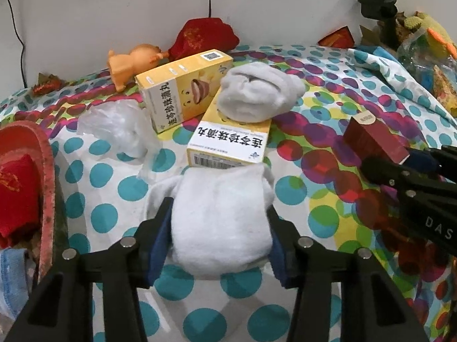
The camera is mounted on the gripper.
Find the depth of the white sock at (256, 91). 12.9 cm.
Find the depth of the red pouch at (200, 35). 24.0 cm.
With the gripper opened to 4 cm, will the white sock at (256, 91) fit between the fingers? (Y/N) N.
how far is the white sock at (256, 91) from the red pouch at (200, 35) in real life 16.3 cm.
